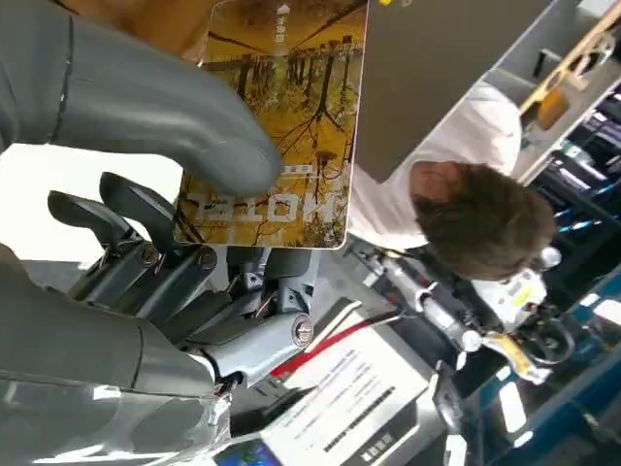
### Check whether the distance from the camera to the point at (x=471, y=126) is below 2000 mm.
yes

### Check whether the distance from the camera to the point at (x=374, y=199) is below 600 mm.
no

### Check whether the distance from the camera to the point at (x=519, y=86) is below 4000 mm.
yes

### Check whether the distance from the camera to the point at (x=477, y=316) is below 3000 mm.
yes

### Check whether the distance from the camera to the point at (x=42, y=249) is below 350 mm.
no

